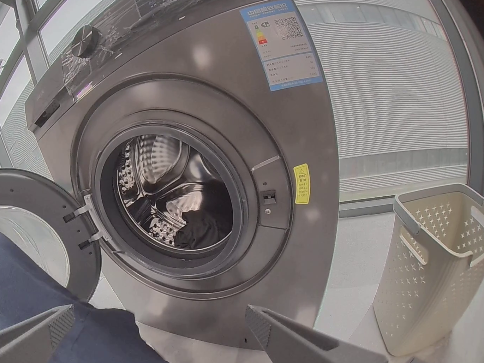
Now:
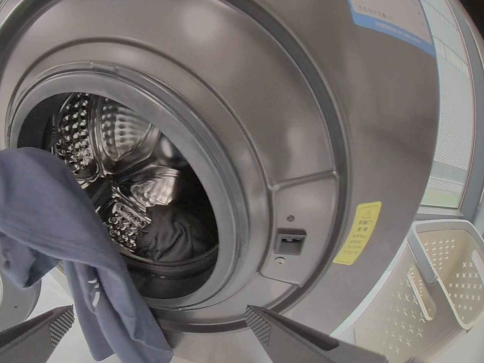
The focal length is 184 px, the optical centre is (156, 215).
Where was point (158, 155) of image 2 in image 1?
[187, 176]
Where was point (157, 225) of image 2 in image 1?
[191, 223]
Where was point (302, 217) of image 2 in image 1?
[270, 182]
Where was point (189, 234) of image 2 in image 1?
[215, 226]
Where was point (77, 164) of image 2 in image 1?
[123, 186]
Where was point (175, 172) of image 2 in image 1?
[201, 187]
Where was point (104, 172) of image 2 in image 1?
[143, 193]
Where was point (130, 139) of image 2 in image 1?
[161, 166]
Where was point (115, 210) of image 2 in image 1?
[153, 224]
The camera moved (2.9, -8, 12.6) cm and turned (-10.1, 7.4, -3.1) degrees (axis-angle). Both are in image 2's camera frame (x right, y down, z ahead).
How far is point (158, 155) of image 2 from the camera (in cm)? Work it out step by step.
Same point in image 1: (187, 176)
Lens distortion: small
Corrected for the turn = (187, 176) rotated by (10.1, -7.4, 3.1) degrees = (167, 142)
Parallax in y = 142 - 155 = -13 px
Pixels from centre = 142 - 215 = -73 px
Depth = (focal length × move down - pixels from centre × move ahead) / parallax = (184 × (-8) - (-73) × 12.6) / (-13) = (-1472 - (-919.8)) / (-13) = -552.2 / (-13) = 42.5 cm
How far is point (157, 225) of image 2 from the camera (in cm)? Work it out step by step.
Same point in image 1: (191, 223)
Lens distortion: small
Corrected for the turn = (191, 223) rotated by (10.1, -7.4, 3.1) degrees = (167, 192)
Parallax in y = 192 - 225 = -33 px
Pixels from centre = 192 - 215 = -23 px
Depth = (focal length × move down - pixels from centre × move ahead) / parallax = (184 × (-8) - (-23) × 12.6) / (-33) = (-1472 - (-289.8)) / (-33) = -1182.2 / (-33) = 35.8 cm
